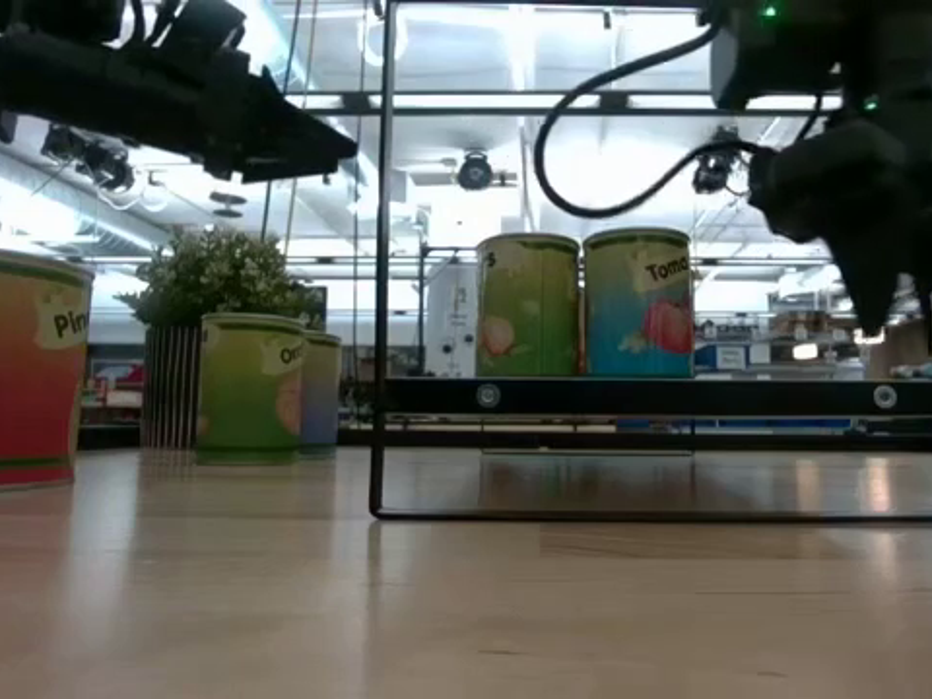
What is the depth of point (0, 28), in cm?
40.4
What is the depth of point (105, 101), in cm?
40.3
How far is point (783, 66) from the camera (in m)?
0.363
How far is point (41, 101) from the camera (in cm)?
39.5
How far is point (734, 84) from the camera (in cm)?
37.6
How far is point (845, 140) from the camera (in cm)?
29.7
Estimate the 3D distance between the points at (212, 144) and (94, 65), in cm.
10.3
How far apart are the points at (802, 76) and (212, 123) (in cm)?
34.6
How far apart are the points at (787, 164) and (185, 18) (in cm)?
39.3
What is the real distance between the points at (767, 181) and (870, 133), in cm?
5.2
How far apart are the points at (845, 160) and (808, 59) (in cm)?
10.0
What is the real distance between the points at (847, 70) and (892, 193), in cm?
11.6
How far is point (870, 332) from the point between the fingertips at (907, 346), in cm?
4.3
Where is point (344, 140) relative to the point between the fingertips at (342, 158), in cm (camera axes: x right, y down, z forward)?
1.5, 0.1, -4.4
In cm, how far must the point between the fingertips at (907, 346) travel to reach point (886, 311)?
4.8
